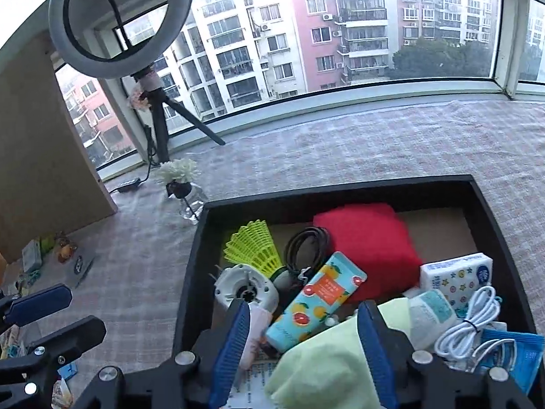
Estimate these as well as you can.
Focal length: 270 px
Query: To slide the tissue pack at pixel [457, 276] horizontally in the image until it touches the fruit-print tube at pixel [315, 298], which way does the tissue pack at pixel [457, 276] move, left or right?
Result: Left.
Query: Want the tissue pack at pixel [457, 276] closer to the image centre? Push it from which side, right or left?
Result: Right.
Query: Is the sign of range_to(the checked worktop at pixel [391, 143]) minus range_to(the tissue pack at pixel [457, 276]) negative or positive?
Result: Positive.
